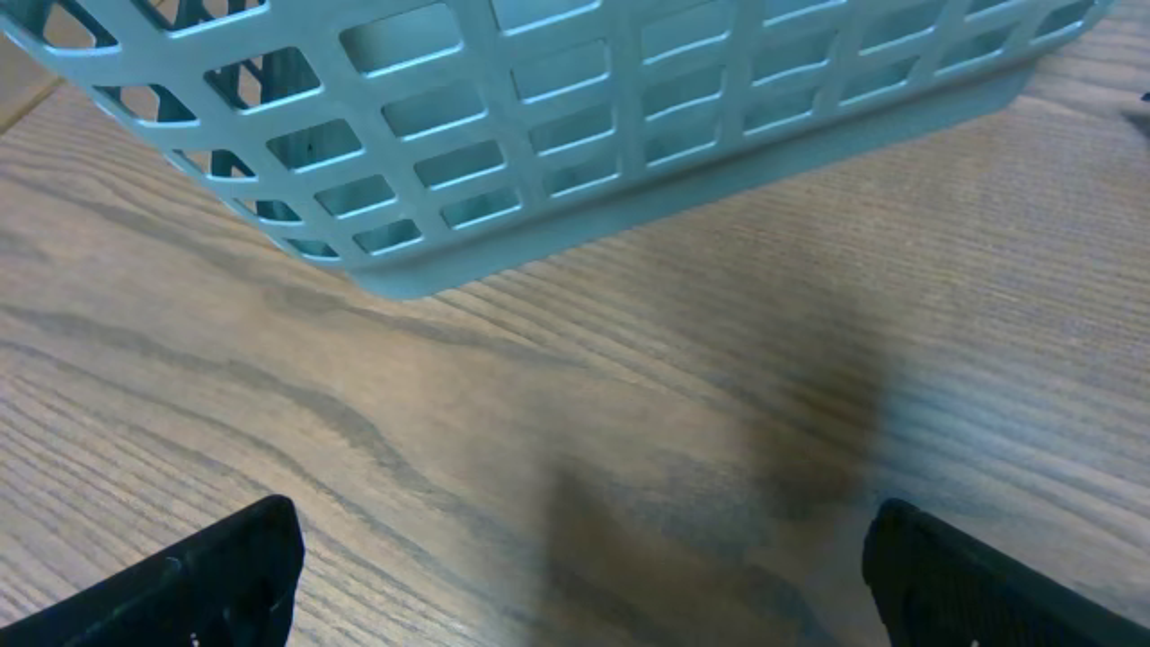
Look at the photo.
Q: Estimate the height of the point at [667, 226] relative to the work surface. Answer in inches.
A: 0.0 inches
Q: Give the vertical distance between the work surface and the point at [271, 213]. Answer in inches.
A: 2.7 inches
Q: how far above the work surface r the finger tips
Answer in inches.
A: 3.9 inches
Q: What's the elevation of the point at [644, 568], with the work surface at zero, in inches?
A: 0.0 inches
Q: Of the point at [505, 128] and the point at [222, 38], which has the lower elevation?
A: the point at [505, 128]
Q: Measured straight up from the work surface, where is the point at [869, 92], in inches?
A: 1.8 inches
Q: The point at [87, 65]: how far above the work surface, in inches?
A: 5.3 inches
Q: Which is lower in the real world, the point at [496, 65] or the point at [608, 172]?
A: the point at [608, 172]
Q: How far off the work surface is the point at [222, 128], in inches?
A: 4.4 inches
